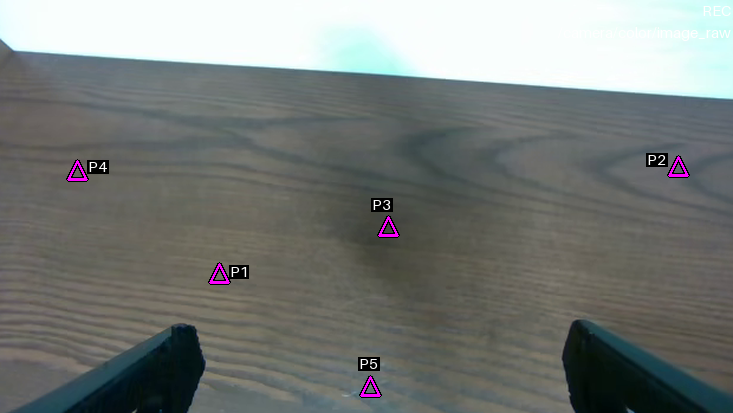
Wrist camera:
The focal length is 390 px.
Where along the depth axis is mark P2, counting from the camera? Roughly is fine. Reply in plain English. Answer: In this image, the depth of mark P2 is roughly 39 centimetres.
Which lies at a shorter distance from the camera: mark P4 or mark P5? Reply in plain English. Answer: Of mark P4 and mark P5, the camera is closer to mark P5.
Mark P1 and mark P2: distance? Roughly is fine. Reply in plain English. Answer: Mark P1 and mark P2 sit about 48 centimetres from each other.
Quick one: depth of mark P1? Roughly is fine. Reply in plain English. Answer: Seen from the camera, mark P1 lies at a depth of 37 centimetres.
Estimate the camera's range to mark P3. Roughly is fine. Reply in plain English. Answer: Mark P3 has a depth from the camera of 38 centimetres.
